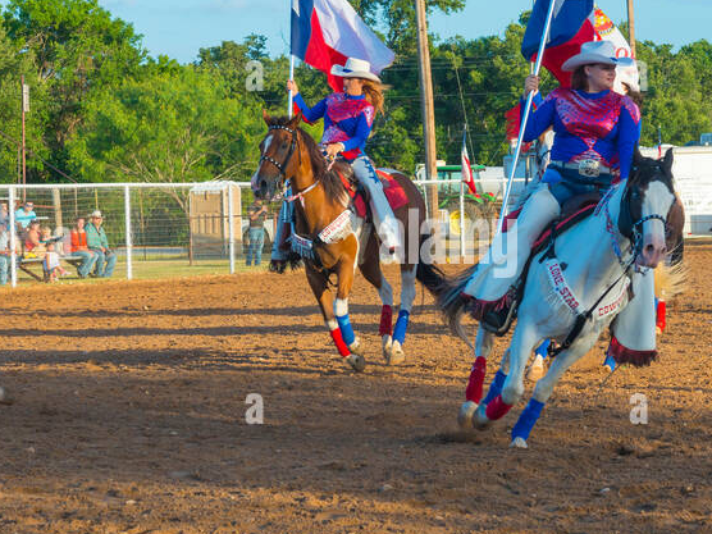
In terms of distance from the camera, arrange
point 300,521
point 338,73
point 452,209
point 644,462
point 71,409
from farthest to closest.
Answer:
point 452,209 > point 338,73 > point 71,409 > point 644,462 > point 300,521

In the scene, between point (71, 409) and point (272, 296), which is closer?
point (71, 409)

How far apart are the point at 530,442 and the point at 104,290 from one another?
20.4 metres

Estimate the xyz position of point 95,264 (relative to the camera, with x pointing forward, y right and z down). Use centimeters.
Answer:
(3196, -609, -5)

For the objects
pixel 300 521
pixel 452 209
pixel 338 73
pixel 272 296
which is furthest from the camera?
pixel 452 209

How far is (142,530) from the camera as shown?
733cm

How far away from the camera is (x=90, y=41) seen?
252 ft

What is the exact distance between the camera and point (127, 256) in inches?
1286

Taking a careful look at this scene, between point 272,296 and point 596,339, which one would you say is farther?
point 272,296

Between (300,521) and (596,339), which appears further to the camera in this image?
(596,339)

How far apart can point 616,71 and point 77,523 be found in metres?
4.84

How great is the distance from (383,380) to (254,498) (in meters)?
5.17

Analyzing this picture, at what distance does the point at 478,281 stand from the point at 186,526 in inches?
127

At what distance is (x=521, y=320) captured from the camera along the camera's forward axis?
9054 millimetres

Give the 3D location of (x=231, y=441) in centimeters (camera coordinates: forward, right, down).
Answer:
(1017, -94, 131)

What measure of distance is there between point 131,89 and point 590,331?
199 ft

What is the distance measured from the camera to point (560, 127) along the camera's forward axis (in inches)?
372

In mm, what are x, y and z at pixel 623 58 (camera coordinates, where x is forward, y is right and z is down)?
(9761, 1958, -1531)

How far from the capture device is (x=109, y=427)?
10.8m

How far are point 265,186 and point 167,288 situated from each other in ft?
54.1

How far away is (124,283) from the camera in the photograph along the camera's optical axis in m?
30.7

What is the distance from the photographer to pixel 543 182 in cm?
947

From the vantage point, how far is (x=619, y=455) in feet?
30.3
